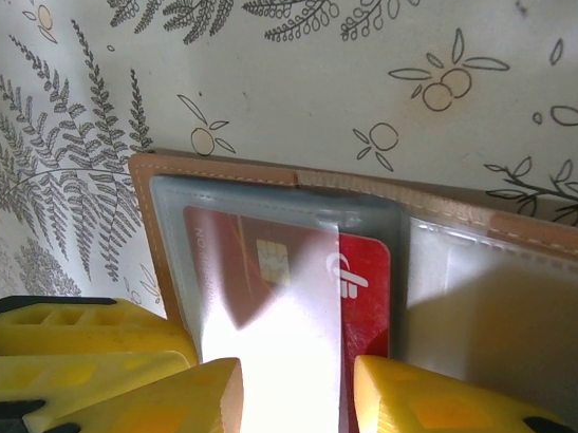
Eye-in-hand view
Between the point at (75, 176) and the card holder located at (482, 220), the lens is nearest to the card holder located at (482, 220).
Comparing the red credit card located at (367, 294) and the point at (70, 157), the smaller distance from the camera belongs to the red credit card located at (367, 294).
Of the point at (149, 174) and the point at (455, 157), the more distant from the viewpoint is the point at (149, 174).
